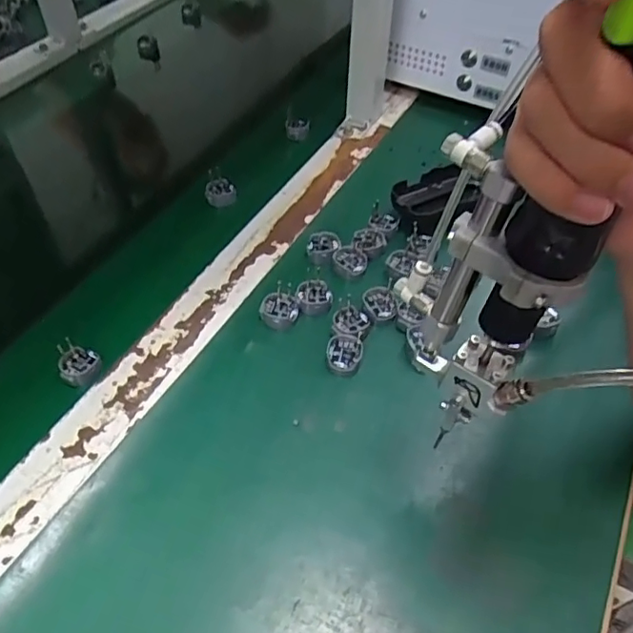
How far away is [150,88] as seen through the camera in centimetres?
102.7

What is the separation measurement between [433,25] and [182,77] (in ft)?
1.74

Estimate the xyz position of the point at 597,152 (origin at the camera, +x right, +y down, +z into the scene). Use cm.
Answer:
(8.1, -4.7, 16.7)

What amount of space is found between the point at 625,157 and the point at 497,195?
51 millimetres

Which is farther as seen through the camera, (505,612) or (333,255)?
(333,255)

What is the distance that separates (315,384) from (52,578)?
0.20m

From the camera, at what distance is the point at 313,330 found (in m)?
0.42

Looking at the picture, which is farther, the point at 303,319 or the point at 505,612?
the point at 303,319

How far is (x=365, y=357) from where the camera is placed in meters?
0.41

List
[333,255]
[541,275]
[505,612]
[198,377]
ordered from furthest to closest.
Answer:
[333,255] → [198,377] → [505,612] → [541,275]

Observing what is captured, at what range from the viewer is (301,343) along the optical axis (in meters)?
0.42

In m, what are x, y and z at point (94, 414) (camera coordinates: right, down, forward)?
(-0.150, 0.067, 0.370)

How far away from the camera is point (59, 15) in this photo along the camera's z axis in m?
0.76

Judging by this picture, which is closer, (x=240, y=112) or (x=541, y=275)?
(x=541, y=275)

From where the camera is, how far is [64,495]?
0.33 meters

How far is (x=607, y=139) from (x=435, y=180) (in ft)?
1.20

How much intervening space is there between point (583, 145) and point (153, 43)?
76.8 cm

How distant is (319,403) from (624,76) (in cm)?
26.7

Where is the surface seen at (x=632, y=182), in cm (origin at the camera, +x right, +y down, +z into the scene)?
(9.3, -3.9, 17.0)

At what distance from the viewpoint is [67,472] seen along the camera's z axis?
0.34 metres

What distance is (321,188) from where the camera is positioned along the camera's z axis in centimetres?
54.7

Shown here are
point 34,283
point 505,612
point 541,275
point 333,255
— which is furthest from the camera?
point 34,283

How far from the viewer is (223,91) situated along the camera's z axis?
3.155 ft
